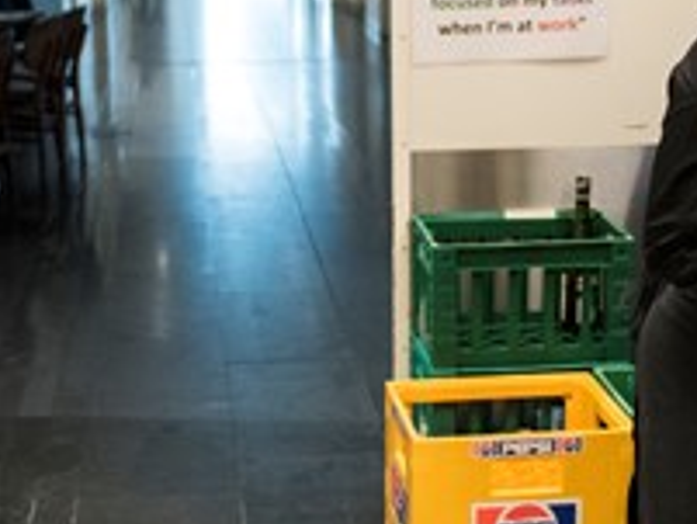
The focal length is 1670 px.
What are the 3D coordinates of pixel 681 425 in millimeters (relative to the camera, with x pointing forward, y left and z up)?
(2329, -469, -230)

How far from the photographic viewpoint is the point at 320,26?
15.7 meters

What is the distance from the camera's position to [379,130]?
9.67m

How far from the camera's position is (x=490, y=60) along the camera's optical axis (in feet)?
11.8

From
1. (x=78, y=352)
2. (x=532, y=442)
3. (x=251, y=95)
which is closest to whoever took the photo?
(x=532, y=442)

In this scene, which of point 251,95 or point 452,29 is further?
point 251,95

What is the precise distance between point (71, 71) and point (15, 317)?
312cm

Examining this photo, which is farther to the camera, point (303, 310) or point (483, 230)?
point (303, 310)

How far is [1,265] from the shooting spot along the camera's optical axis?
6.59 metres

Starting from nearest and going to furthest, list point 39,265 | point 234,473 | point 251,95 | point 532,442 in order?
point 532,442
point 234,473
point 39,265
point 251,95

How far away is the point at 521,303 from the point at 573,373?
0.61 feet

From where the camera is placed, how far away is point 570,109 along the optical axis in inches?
144

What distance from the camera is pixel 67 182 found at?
8196 millimetres

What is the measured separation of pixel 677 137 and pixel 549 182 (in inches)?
62.6

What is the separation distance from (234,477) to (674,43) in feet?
5.37

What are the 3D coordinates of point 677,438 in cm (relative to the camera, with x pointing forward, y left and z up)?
(234, -47, -25)

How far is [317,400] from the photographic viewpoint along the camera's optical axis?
16.3 feet

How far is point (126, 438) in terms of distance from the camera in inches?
184

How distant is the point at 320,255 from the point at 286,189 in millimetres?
1426

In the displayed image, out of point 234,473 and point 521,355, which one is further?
point 234,473

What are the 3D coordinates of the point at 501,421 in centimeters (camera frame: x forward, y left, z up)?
(360, -33, -35)

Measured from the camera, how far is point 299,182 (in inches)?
325

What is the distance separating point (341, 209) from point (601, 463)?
449 centimetres
